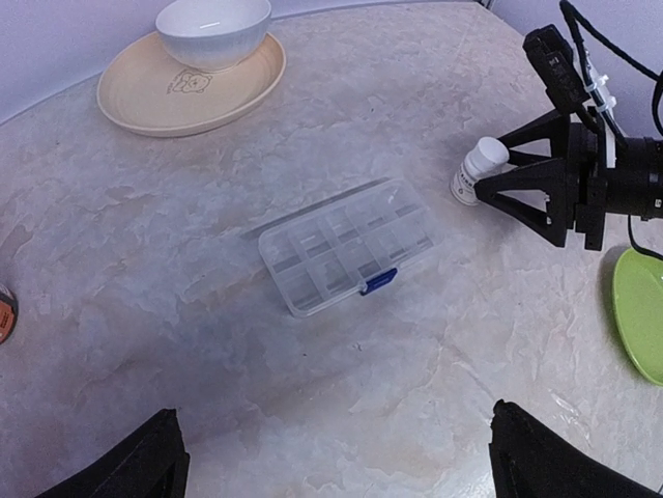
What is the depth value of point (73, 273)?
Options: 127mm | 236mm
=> 236mm
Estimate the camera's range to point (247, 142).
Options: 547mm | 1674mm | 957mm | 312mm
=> 312mm
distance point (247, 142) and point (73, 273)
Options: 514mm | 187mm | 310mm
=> 187mm
